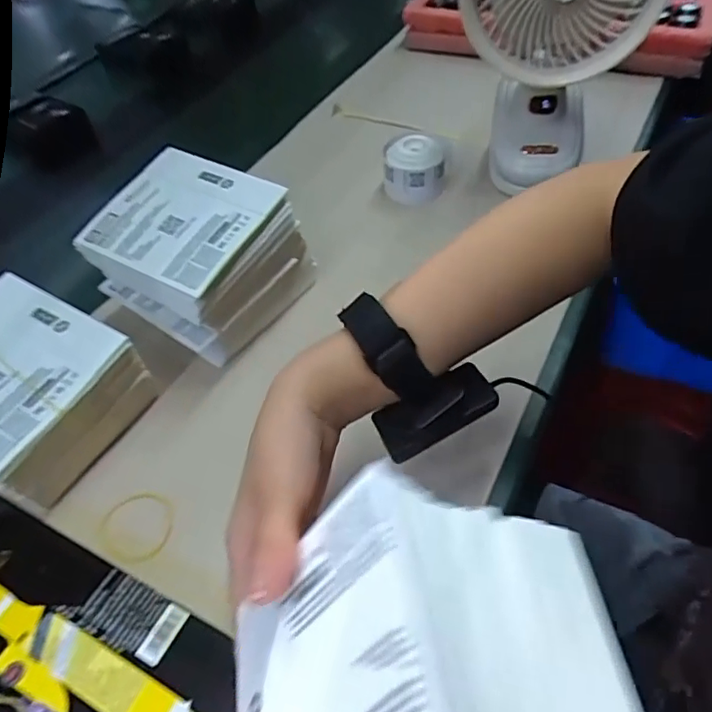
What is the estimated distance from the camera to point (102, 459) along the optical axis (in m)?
0.416

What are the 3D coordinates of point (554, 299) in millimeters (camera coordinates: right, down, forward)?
(112, -32, 319)

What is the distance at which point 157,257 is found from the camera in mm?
399

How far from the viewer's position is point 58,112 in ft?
2.445

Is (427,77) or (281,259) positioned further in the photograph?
(427,77)

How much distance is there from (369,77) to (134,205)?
0.558 m

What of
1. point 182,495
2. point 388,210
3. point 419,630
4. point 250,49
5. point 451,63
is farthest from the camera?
point 250,49

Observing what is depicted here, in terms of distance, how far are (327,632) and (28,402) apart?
25.7 centimetres

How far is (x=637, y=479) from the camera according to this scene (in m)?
0.561

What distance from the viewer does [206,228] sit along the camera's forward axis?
1.337 feet

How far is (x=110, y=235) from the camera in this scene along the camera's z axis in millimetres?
418

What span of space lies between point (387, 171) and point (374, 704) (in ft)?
1.606

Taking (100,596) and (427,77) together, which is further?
(427,77)

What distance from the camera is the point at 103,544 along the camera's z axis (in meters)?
0.361

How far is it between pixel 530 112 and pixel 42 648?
22.62 inches

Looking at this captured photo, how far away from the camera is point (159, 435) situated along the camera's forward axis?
425 millimetres

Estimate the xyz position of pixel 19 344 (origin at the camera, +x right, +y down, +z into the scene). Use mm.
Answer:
(-224, -8, 376)

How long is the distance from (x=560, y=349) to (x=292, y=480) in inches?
10.30

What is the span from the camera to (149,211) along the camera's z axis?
16.72 inches

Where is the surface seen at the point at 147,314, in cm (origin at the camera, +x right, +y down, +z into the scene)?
(-16.3, -3.2, 44.1)

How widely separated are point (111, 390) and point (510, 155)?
422 mm

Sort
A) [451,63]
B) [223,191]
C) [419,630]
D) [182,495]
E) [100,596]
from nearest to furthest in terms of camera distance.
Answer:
[419,630]
[100,596]
[182,495]
[223,191]
[451,63]

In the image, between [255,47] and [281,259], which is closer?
[281,259]
